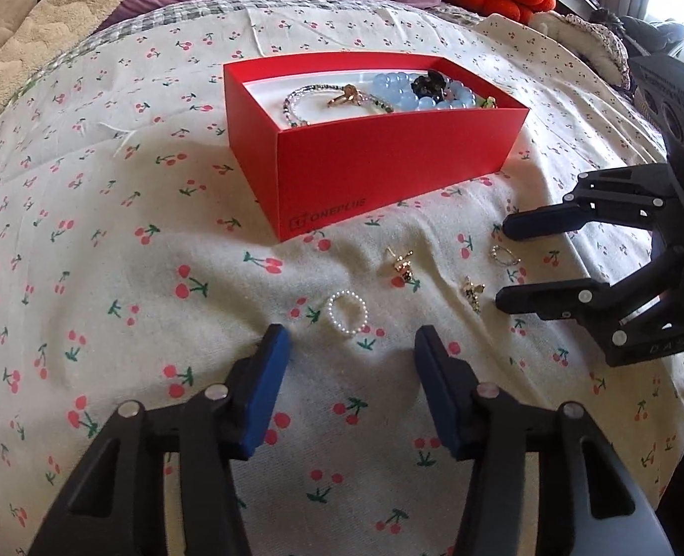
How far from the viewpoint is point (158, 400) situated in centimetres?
9.0

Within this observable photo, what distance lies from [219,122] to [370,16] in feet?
1.030

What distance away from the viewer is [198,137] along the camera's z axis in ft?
0.551

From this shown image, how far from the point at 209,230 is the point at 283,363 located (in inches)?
2.67

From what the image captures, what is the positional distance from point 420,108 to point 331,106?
0.180ft

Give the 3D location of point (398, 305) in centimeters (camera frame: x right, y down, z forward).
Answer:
(2.5, 1.2, 13.4)

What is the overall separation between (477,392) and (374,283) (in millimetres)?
73

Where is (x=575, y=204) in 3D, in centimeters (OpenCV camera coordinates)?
(13.6, -4.0, 13.7)

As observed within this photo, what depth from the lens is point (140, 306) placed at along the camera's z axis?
0.104m

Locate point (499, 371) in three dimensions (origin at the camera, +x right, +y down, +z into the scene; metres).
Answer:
(0.070, 0.043, 0.120)

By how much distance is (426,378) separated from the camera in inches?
3.93

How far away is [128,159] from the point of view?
14.7 centimetres

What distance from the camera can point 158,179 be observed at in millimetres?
137

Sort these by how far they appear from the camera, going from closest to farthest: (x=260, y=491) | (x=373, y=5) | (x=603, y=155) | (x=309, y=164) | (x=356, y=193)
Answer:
(x=260, y=491) < (x=309, y=164) < (x=356, y=193) < (x=603, y=155) < (x=373, y=5)

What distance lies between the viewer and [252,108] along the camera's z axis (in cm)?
10.8

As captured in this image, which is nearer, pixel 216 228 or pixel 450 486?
pixel 450 486

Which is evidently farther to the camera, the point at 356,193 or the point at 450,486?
the point at 356,193

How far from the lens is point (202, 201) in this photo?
13.9 cm

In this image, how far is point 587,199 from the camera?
133 millimetres

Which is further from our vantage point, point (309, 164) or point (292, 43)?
point (292, 43)

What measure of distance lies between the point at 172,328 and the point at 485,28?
2.194 ft

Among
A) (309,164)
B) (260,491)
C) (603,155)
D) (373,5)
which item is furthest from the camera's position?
(373,5)

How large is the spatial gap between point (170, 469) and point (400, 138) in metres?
0.162
